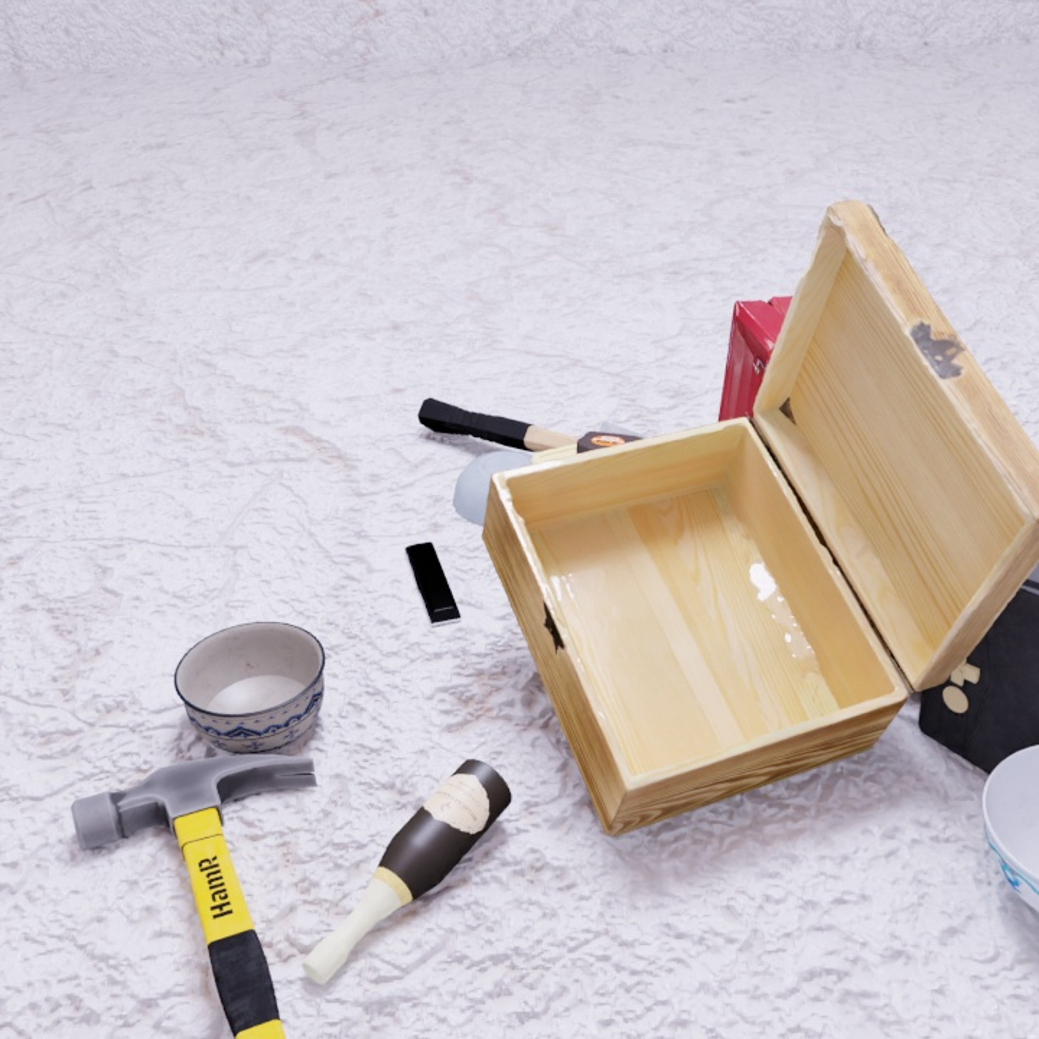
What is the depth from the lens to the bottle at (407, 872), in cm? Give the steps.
Edges: (496, 770), (311, 980)
Physical size parallel to the image plane: about 19.1 cm
Apparent size = sqrt((496 - 311)^2 + (980 - 770)^2) = 280 px
Focal length: about 1320 px
Distance = focal length * physical size / apparent size = 1320 * 19.1 / 280 = 90.0 cm
